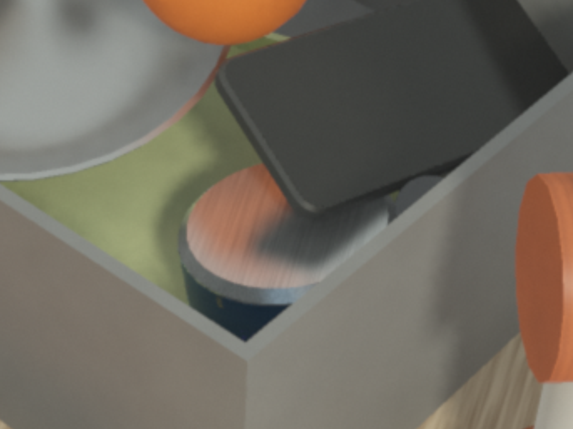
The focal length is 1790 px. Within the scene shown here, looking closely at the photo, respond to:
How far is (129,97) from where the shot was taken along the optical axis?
0.769m

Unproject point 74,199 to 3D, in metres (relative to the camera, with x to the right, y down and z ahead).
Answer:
(-0.089, -0.006, 0.750)

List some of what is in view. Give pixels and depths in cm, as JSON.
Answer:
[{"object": "phone", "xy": [388, 94], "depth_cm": 70.5}]

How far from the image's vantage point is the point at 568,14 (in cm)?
78.1

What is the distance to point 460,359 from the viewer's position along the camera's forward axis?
674 millimetres

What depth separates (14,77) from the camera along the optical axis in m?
0.776

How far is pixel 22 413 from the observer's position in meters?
0.652

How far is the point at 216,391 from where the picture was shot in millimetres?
553

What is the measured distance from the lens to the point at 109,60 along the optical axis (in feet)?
2.567

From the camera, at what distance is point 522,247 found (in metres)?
0.550
